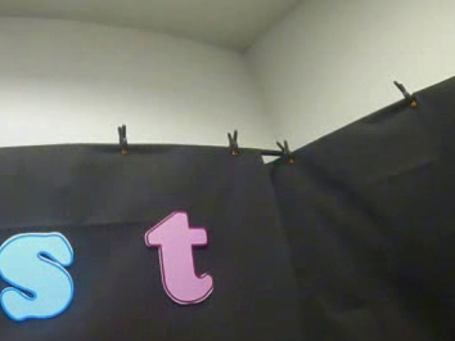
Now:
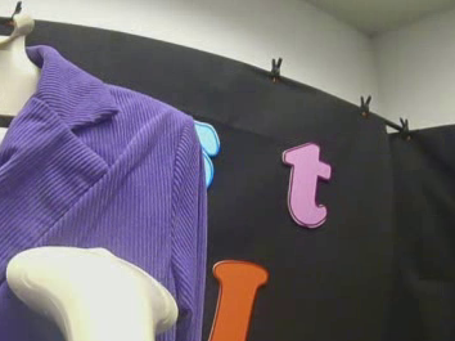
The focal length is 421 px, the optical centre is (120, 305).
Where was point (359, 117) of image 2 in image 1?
[230, 158]
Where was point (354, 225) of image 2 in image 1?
[247, 280]
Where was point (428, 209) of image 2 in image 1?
[327, 237]
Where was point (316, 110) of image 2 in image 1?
[178, 168]
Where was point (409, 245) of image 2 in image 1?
[316, 281]
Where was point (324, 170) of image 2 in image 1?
[198, 236]
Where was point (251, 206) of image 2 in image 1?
[123, 304]
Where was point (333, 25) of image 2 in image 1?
[197, 55]
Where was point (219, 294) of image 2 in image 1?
out of view
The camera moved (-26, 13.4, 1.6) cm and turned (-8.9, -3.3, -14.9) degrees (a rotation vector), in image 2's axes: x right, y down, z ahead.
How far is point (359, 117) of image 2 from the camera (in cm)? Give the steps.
Match in image 1: (230, 158)
Lens distortion: too large to triangulate
Depth ≈ 120.4 cm
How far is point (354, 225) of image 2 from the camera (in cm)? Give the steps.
Match in image 1: (247, 280)
Lens distortion: too large to triangulate
Depth ≈ 118.1 cm
